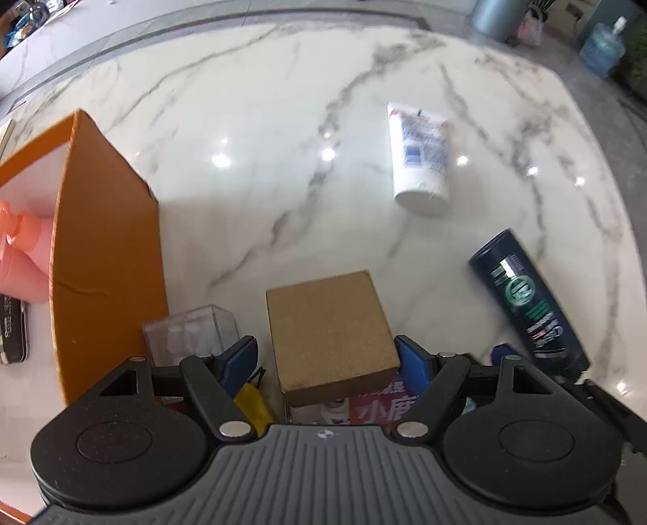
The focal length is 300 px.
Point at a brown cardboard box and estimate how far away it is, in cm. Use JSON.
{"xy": [330, 335], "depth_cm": 12.8}
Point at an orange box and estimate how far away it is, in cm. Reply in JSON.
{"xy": [105, 250], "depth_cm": 11.9}
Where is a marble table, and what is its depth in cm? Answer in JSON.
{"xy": [263, 170], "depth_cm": 22.3}
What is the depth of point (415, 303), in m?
0.200
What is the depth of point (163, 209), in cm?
21.0
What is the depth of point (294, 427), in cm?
6.1
